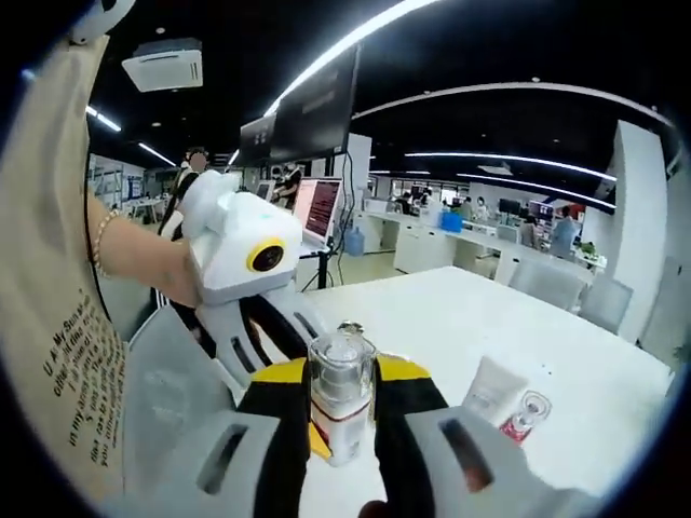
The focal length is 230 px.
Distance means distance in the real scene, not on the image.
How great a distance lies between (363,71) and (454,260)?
2808mm

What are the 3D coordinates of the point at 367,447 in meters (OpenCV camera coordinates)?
(0.034, 0.266, 0.235)

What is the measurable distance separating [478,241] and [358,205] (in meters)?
2.308

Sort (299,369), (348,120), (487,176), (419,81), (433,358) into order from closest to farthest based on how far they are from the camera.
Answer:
(299,369) < (433,358) < (348,120) < (419,81) < (487,176)

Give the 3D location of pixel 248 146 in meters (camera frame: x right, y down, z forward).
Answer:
(-0.720, -0.853, 1.470)

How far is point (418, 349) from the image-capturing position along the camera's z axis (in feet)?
1.559

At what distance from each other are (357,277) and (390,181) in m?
3.631

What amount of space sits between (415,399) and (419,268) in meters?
2.960

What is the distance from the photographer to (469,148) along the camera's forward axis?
3999 millimetres

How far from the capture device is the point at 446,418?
50 mm

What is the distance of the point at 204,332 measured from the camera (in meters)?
0.132

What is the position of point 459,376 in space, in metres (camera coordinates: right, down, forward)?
(0.238, 0.243, 0.377)

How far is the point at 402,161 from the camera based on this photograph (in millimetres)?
5291

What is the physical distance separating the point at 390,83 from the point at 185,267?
337.5 centimetres

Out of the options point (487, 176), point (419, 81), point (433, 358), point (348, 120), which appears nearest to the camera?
point (433, 358)

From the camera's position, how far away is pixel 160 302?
47.1 centimetres

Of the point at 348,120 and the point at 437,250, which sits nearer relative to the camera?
the point at 348,120

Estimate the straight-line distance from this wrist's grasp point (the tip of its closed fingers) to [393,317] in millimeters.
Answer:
512

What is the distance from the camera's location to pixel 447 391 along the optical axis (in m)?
0.341

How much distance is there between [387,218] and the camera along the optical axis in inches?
132.02

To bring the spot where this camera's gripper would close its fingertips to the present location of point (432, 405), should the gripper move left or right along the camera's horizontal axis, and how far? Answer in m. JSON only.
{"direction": "right", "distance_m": 0.018}

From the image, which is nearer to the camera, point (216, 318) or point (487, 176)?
point (216, 318)

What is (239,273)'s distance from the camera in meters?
0.127

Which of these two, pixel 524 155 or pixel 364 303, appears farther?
pixel 524 155

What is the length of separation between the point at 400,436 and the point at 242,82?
3579 mm

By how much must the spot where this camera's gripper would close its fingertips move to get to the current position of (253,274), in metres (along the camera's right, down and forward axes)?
(-0.068, -0.045, 0.008)

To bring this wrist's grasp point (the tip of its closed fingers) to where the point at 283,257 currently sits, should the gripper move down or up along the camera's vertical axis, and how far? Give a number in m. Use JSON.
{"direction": "up", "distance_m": 0.056}
